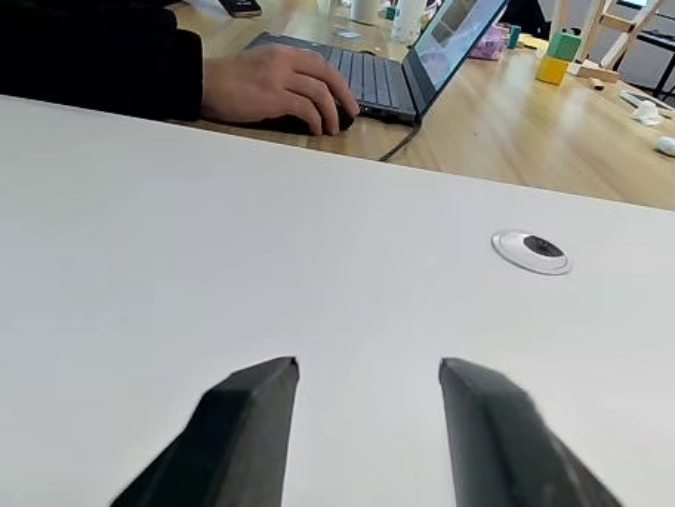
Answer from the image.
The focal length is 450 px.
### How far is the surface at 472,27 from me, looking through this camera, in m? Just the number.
0.520

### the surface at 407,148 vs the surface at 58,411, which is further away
surface at 407,148

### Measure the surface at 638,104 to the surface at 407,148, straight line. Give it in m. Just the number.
0.692

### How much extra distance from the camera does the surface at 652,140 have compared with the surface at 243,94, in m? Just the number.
0.280

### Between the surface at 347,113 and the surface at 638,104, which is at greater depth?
surface at 638,104

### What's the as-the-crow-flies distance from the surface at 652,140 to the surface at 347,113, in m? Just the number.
0.540

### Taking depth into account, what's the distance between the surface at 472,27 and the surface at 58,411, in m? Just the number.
0.526

